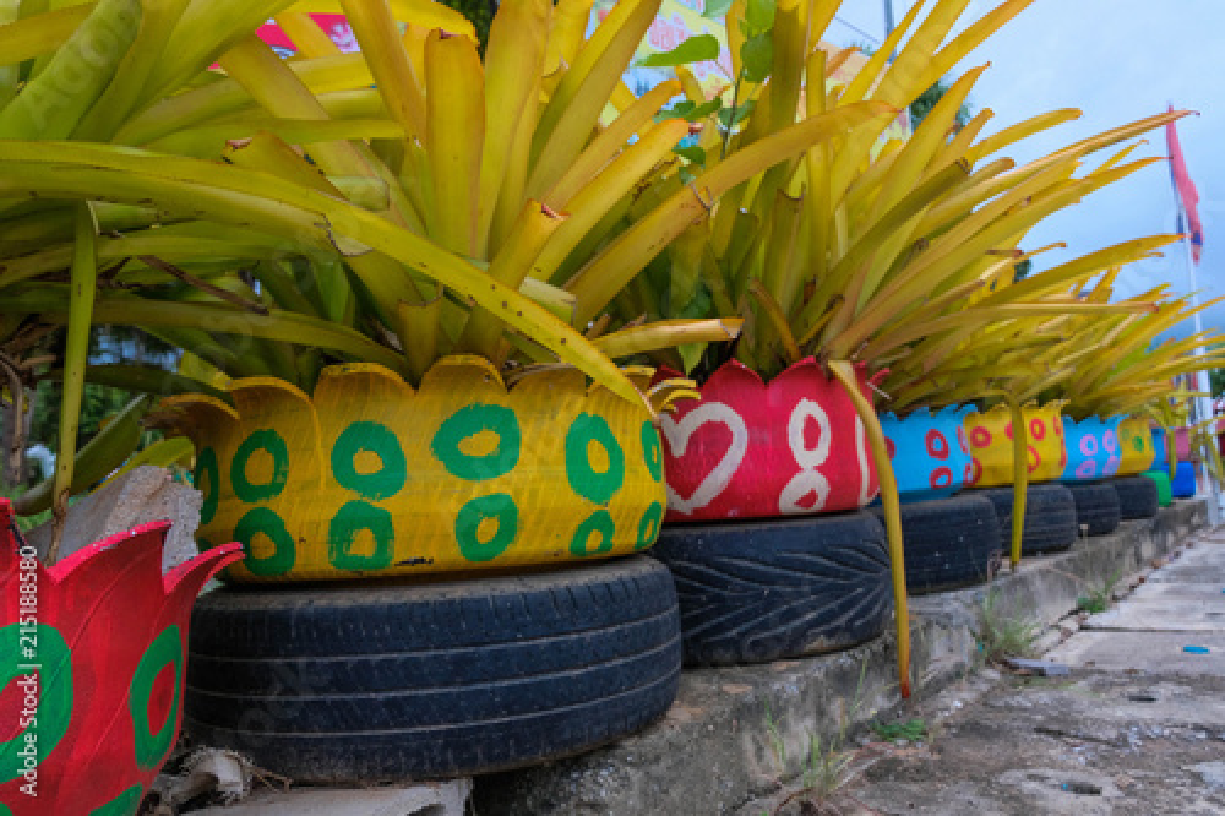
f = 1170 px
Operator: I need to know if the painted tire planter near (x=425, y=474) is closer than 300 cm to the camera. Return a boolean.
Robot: True
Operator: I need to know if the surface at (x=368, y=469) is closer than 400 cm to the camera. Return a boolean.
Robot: True
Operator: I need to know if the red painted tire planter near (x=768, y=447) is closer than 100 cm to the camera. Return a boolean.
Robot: False
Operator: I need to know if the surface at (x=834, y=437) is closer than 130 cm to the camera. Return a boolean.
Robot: False
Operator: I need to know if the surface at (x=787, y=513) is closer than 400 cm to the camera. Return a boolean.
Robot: True
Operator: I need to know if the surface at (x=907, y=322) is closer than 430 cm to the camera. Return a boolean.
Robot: True
